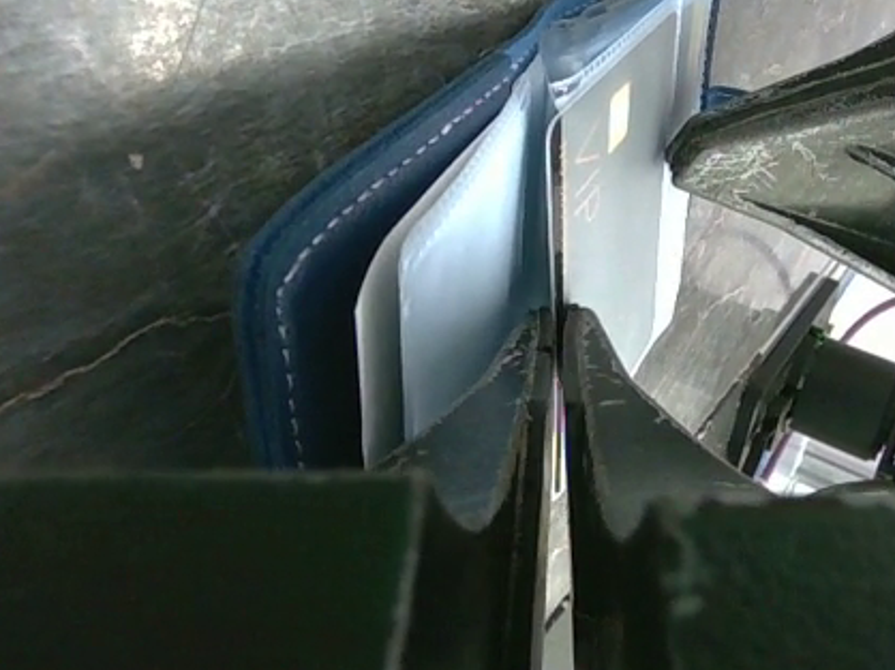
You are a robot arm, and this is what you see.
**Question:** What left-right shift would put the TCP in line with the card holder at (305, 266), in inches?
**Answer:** 1.0 inches to the left

